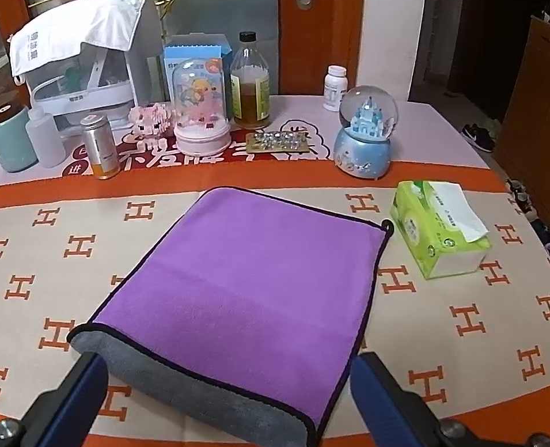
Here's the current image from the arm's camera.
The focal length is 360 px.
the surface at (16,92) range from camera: 31.1 inches
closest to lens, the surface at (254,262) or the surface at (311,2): The surface at (254,262)
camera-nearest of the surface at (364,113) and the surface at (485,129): The surface at (364,113)
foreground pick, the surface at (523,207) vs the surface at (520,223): The surface at (520,223)
